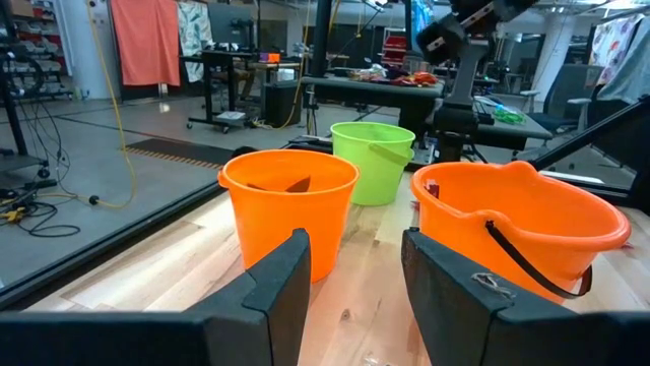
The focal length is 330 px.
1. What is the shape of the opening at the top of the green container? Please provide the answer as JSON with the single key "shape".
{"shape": "round"}
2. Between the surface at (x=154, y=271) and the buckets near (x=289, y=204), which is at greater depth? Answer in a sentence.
Depth comparison of the surface at (x=154, y=271) and the buckets near (x=289, y=204): the farther is the surface at (x=154, y=271).
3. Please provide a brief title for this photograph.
Robot Gripper Facing Colorful Buckets
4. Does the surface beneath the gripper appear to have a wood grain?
Yes, the surface displays a light wood grain.
